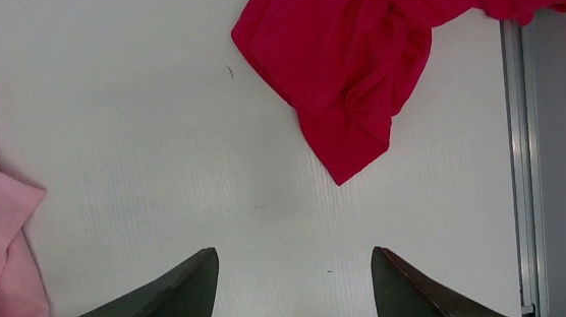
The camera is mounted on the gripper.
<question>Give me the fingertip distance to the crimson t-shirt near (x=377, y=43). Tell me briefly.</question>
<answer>approx 29.6 centimetres</answer>
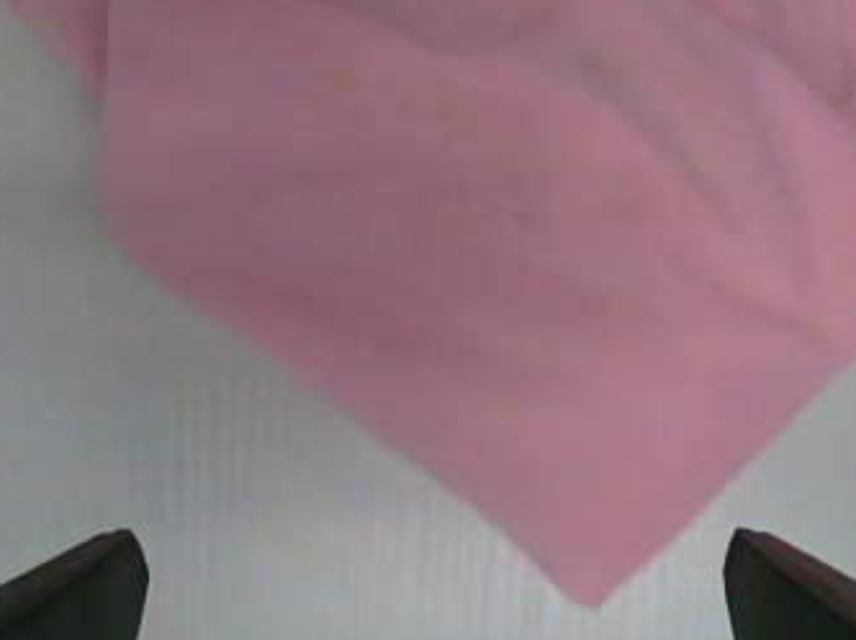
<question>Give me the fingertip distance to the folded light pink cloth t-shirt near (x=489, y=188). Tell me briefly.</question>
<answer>approx 14.3 centimetres</answer>
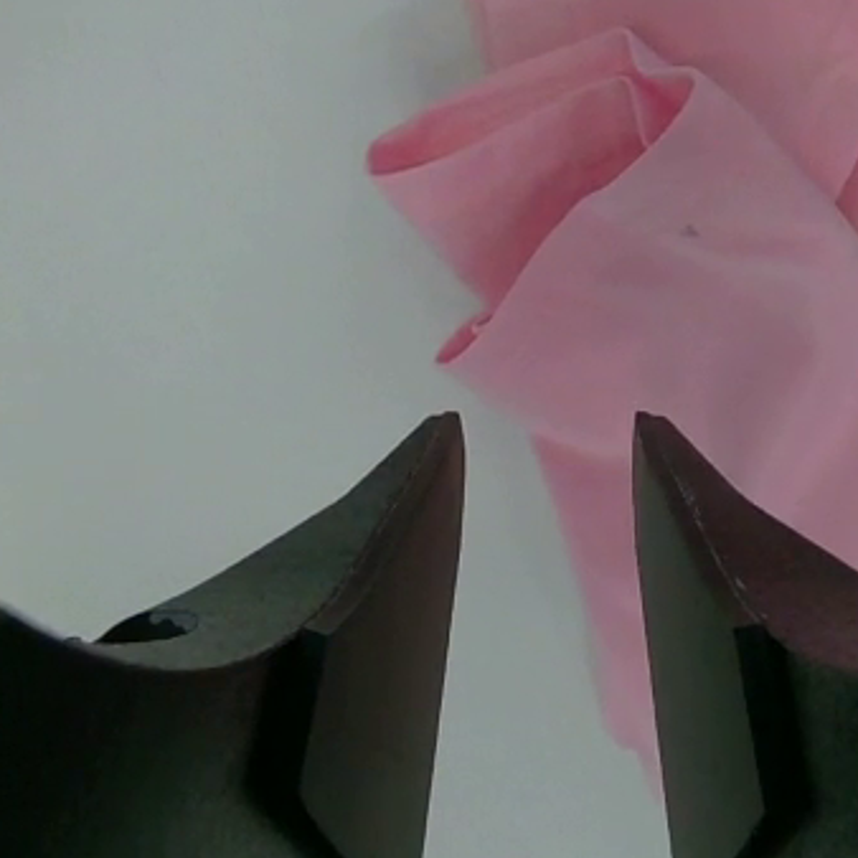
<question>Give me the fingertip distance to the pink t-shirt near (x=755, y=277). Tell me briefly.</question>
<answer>approx 11.0 centimetres</answer>
